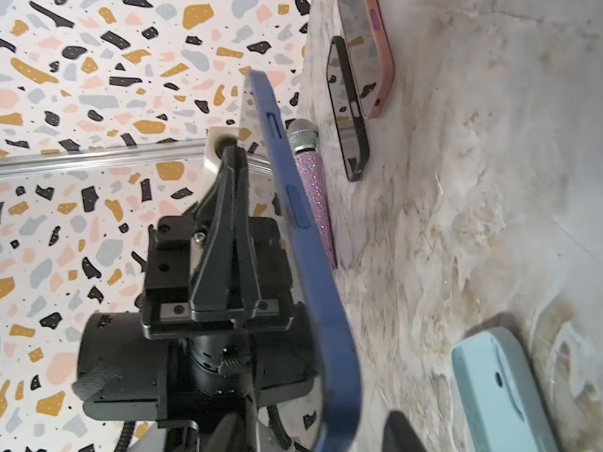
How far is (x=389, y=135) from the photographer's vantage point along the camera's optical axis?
0.361 metres

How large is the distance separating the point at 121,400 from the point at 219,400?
0.220 ft

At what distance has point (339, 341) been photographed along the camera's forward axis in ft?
0.274

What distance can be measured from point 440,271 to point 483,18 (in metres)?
0.157

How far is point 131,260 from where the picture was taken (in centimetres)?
94.6

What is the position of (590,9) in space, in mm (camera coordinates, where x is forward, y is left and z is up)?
(145, -106, 74)

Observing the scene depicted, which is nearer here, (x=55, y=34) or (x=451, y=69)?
(x=451, y=69)

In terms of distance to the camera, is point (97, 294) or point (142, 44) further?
point (97, 294)

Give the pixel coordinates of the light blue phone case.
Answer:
[519,441]

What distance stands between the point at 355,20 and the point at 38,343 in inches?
34.50

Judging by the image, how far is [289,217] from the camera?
0.106 m

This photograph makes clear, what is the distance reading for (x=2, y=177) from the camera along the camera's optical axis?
3.155 feet

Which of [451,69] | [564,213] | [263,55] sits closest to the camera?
[564,213]

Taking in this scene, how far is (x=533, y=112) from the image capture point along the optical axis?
18.1 cm

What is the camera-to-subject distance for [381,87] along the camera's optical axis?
0.344 m

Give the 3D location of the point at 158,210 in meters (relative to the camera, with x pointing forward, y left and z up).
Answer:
(0.977, 0.328, 0.036)

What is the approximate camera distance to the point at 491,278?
23.4cm

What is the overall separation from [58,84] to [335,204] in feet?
1.837
